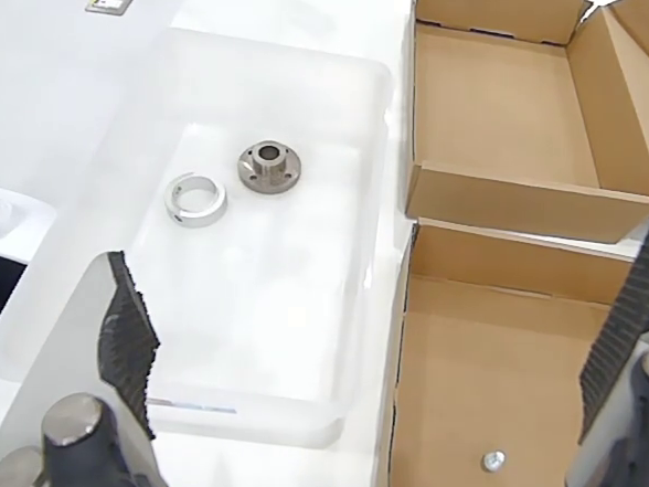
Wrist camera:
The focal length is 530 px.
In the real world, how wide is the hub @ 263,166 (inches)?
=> The hub @ 263,166: about 2.2 inches.
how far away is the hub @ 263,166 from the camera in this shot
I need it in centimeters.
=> 46.1 centimeters or so.
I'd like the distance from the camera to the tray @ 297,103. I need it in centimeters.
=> That's 50.1 centimeters.
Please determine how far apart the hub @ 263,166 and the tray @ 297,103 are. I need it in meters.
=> It comes to 0.079 meters.
